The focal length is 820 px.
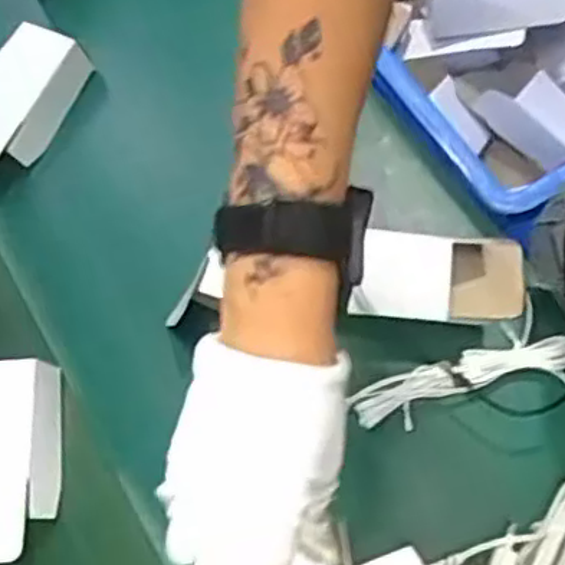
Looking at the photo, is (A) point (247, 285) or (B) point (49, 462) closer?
(A) point (247, 285)

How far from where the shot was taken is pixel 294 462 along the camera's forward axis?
34.4cm

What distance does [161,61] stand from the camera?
0.837 meters

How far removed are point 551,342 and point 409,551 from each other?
175 millimetres

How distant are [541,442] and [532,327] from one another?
82 millimetres

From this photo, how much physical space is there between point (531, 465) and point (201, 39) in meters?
0.538

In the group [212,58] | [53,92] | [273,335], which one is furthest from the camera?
[212,58]

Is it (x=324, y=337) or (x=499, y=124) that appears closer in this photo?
(x=324, y=337)

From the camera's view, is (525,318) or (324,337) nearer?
(324,337)

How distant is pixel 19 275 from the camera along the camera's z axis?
27.38 inches

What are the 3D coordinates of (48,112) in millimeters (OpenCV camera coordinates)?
(-207, -150, 712)

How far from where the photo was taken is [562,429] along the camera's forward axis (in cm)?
59.0

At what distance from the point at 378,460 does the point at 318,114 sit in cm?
33.1

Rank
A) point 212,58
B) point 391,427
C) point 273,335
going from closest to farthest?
point 273,335
point 391,427
point 212,58

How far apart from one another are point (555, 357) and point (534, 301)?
0.145 ft

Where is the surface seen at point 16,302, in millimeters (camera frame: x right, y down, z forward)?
(-225, 17, 686)

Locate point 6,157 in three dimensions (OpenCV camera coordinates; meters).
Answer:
(-0.240, -0.109, 0.700)

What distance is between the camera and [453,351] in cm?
61.1

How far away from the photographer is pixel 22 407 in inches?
24.25

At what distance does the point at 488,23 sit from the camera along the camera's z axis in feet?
2.943

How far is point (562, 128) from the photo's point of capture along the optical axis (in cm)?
92.5

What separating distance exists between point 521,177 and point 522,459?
0.455m

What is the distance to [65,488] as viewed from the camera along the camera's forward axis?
0.622 metres
